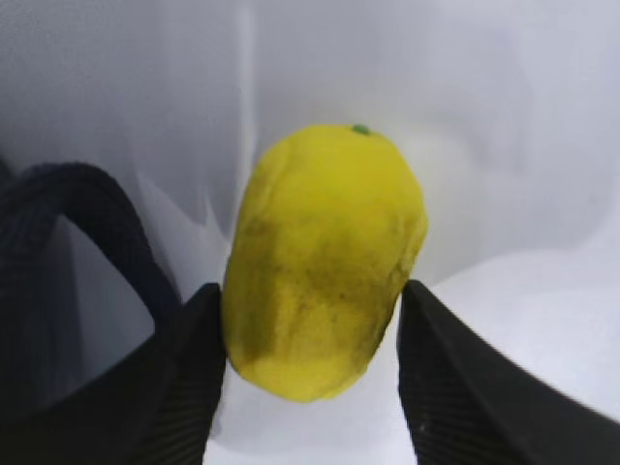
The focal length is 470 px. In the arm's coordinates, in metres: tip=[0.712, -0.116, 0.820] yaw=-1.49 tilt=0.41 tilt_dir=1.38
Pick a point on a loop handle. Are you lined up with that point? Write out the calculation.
Loop handle: pixel (68, 232)
Spot straight below the gripper: (307, 314)
Offset right in the image ≈ -0.093 m
Offset up in the image ≈ 0.005 m
Image right, in the arm's axes = (cos(yaw), sin(yaw)) = (cos(-1.49), sin(-1.49)) = (0.081, -0.997)
Image up, in the arm's axes = (-sin(yaw), cos(yaw)) = (0.997, 0.081)
Move = offset right × image right + offset up × image up = -0.093 × (0.081, -0.997) + 0.005 × (0.997, 0.081) = (-0.003, 0.093) m
Goal = tip + move = (0.712, -0.116) + (-0.003, 0.093) = (0.709, -0.023) m
Distance to move = √((-0.003)² + 0.093²) = 0.093 m
Lined up (within 0.02 m)? 0.093 ≥ 0.02, so no
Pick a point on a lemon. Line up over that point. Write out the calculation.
Lemon: pixel (324, 263)
Spot straight below the gripper: (307, 314)
Offset right in the image ≈ 0.009 m
Offset up in the image ≈ 0.020 m
Image right, in the arm's axes = (cos(yaw), sin(yaw)) = (cos(-1.49), sin(-1.49)) = (0.081, -0.997)
Image up, in the arm's axes = (-sin(yaw), cos(yaw)) = (0.997, 0.081)
Move = offset right × image right + offset up × image up = 0.009 × (0.081, -0.997) + 0.020 × (0.997, 0.081) = (0.021, -0.007) m
Goal = tip + move = (0.712, -0.116) + (0.021, -0.007) = (0.733, -0.123) m
Distance to move = √(0.021² + (-0.007)²) = 0.022 m
Lined up before the move (within 0.02 m)? 0.022 ≥ 0.02, so no
